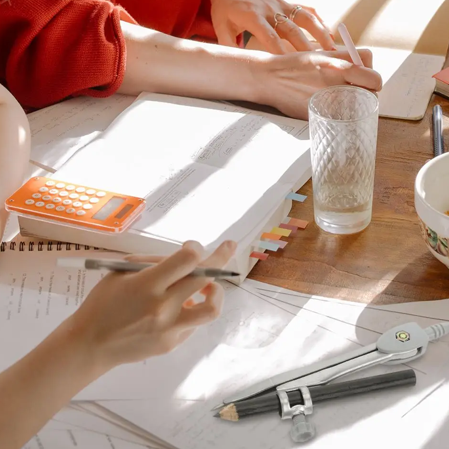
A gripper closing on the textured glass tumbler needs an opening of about 5.5 centimetres.
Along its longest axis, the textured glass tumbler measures 12.6 centimetres.
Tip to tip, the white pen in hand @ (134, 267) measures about 13.0 centimetres.
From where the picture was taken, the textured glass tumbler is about 110.8 centimetres away.
